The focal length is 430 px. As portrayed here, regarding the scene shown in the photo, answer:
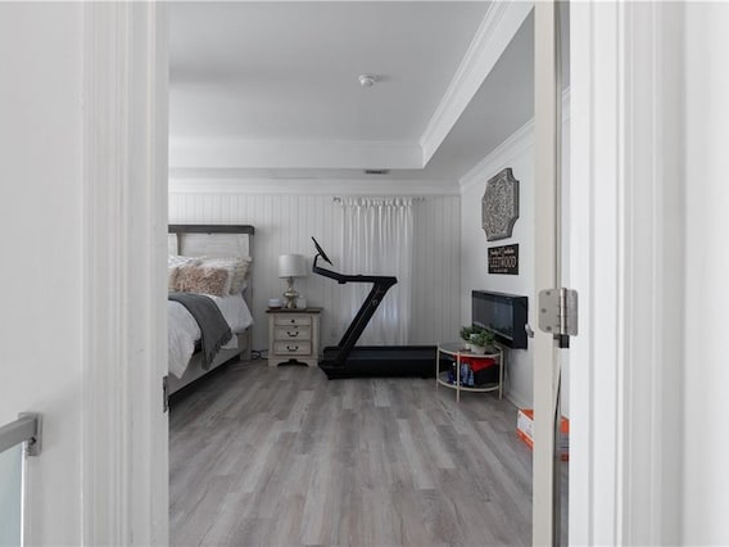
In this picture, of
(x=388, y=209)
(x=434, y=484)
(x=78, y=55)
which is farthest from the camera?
(x=388, y=209)

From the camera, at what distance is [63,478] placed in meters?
0.67

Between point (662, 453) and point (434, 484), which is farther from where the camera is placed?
point (434, 484)

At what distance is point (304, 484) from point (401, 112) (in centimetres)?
295

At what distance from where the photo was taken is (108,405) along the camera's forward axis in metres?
0.67

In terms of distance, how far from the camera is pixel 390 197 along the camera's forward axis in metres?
5.39

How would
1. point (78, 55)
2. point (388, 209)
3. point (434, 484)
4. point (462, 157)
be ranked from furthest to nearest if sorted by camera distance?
point (388, 209)
point (462, 157)
point (434, 484)
point (78, 55)

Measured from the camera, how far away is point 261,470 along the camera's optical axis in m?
2.33

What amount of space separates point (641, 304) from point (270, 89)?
316cm

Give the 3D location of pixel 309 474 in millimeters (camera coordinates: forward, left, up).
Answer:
(2287, 294, -1080)

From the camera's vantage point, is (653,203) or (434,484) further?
(434,484)

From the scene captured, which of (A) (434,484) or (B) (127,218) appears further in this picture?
(A) (434,484)

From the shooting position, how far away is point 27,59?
665mm

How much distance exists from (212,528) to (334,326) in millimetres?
3667

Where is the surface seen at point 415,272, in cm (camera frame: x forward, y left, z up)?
(549, -65, 1)

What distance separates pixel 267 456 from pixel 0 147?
2.24 meters

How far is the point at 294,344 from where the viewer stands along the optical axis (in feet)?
16.3

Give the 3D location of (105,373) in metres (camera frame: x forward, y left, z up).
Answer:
(0.67, 0.41, -0.16)

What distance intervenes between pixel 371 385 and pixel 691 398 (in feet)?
12.0

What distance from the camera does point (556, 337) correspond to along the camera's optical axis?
0.87 m

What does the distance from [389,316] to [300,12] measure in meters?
3.67

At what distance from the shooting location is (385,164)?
4.60m

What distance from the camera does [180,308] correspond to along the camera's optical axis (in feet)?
11.0
